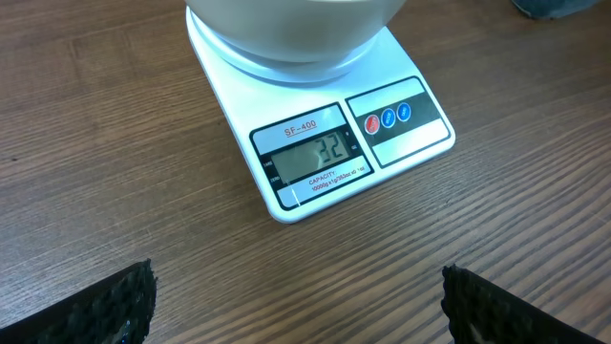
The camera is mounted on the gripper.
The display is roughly 0.8 inches across.
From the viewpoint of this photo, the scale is 8.4 inches away.
